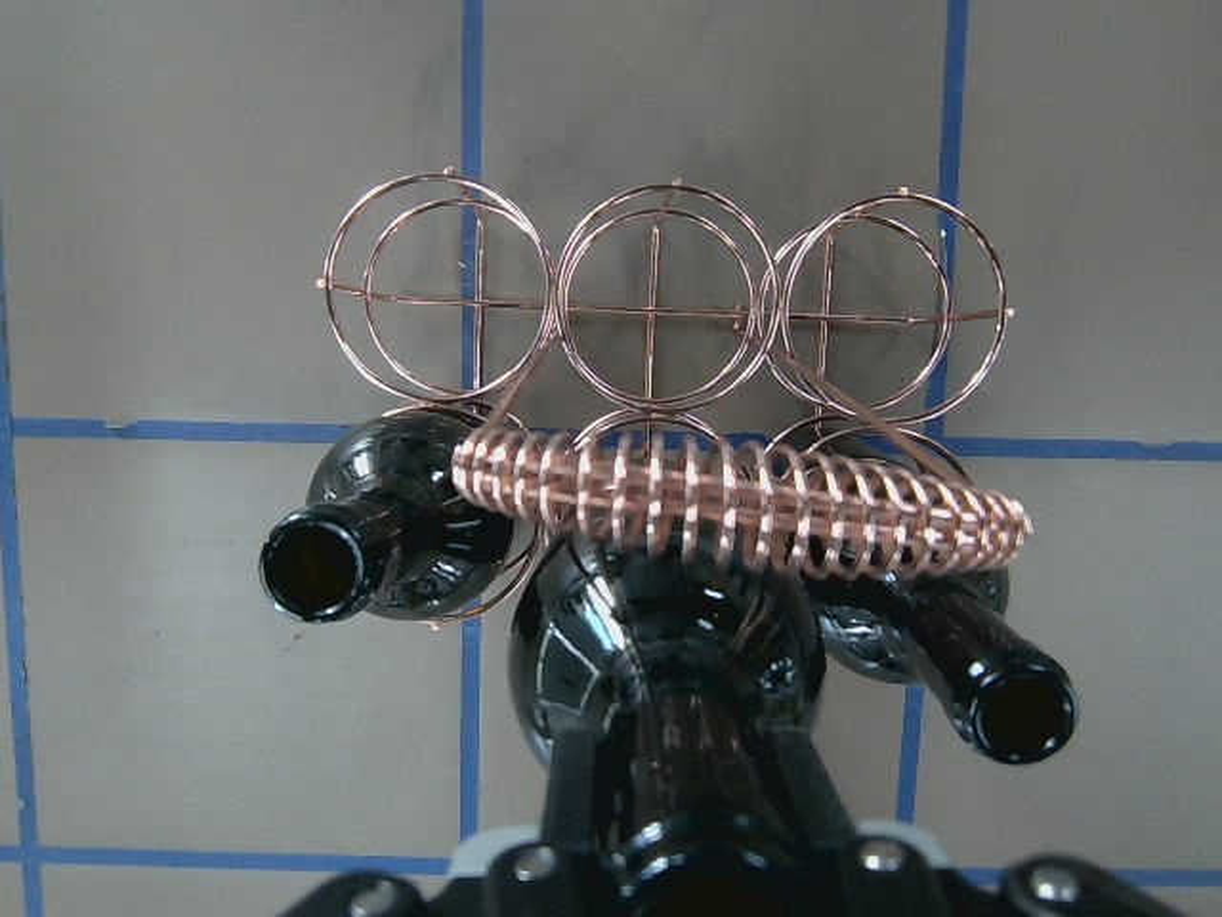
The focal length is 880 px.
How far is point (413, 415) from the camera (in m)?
0.306
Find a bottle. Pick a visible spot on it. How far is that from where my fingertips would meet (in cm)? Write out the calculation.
Where the fingertips would meet: at (682, 784), depth ≈ 16.0 cm
Bottle: at (384, 539), depth ≈ 21.6 cm
Forward = object depth - fingertip depth = 21.6 - 16.0 = 5.6 cm
Right of the fingertips ≈ -6.9 cm
Down from the fingertips ≈ -3.9 cm
Straight-line distance = sqrt(forward^2 + right^2 + down^2) = sqrt(5.6^2 + (-6.9)^2 + (-3.9)^2) = 9.7 cm
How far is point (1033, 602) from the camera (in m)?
0.470
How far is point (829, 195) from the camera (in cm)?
44.1
